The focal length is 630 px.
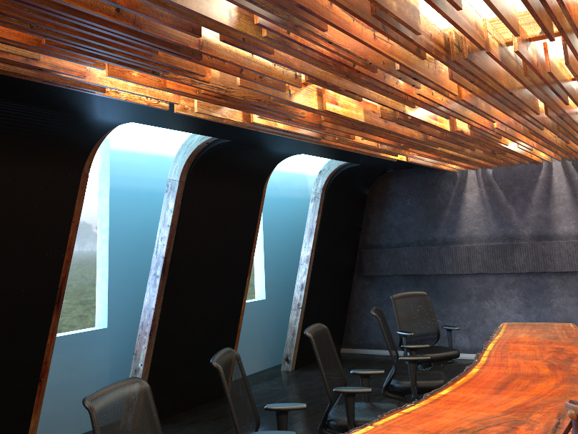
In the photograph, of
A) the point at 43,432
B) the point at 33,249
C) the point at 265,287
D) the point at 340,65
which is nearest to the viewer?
the point at 340,65

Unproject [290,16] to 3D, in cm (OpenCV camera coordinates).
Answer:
(1, -92, 279)

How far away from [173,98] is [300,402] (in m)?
5.00

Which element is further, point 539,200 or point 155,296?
point 539,200

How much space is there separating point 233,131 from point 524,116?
2783 mm

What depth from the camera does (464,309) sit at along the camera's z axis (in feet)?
34.1

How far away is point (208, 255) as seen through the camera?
777 centimetres

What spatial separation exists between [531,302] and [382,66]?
7223 millimetres

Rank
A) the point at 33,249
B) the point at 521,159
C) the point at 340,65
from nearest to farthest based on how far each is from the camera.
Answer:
the point at 340,65, the point at 33,249, the point at 521,159

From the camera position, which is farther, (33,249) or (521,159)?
(521,159)

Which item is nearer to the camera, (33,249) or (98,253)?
(33,249)

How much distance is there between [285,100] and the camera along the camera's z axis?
4.47 metres

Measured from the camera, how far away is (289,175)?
11367 mm

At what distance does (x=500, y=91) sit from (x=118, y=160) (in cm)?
502

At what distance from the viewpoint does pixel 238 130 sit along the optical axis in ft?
20.4

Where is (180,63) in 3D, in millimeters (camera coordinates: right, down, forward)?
(-620, -862, 3487)

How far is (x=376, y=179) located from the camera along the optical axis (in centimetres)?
1119

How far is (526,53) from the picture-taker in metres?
3.65

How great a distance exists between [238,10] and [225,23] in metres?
0.14

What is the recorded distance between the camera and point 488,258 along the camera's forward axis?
1015 centimetres

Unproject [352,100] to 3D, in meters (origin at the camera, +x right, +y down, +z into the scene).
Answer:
(0.54, -0.98, 5.25)

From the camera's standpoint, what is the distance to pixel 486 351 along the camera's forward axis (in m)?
6.22

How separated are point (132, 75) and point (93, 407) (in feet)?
5.97
